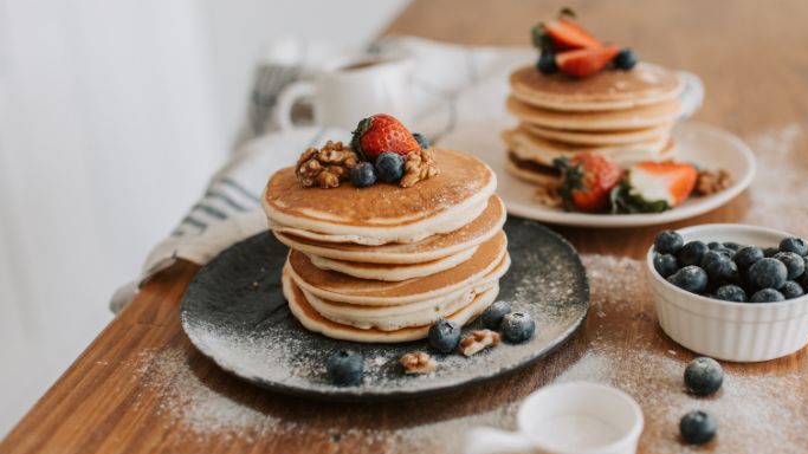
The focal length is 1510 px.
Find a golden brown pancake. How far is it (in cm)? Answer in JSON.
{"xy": [383, 202], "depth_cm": 76.8}
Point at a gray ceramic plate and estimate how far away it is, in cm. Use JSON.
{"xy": [298, 354], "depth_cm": 75.7}
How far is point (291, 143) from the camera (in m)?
0.994
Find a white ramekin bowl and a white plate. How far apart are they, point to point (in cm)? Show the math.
White ramekin bowl: at (737, 318), depth ~ 74.6 cm
White plate: at (689, 150), depth ~ 103.0 cm
Offset in the image plane ~ 9.6 cm
Depth offset = 103.0 - 74.6 = 28.4 cm
Straight-line distance = sqrt(offset in the image plane**2 + depth offset**2) = sqrt(9.6**2 + 28.4**2) = 30.0 cm
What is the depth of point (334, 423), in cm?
71.7
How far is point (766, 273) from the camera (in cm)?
75.2
